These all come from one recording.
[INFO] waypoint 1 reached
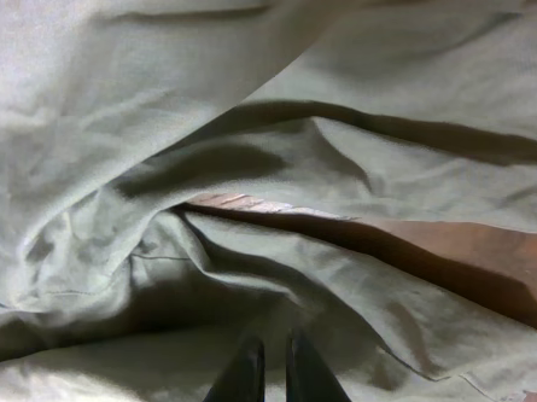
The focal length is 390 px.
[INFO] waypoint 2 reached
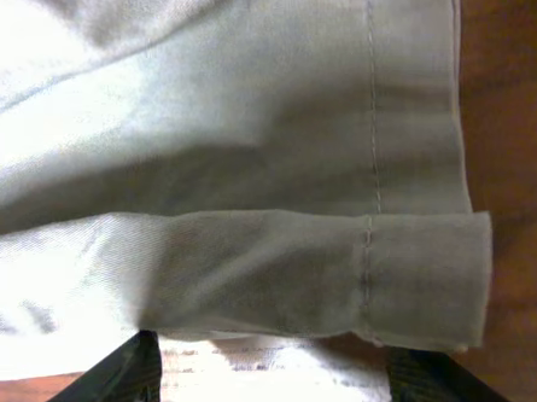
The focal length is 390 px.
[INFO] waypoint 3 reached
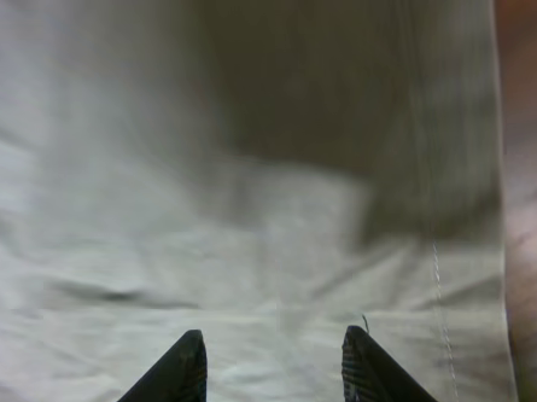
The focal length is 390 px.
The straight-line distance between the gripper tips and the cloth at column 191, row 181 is 5.3 centimeters.
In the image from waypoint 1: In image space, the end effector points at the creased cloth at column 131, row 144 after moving up.
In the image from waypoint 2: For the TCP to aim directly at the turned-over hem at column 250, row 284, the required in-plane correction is 0.5 centimeters left and 1.5 centimeters up.
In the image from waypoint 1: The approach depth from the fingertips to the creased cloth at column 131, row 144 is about 10.3 centimeters.
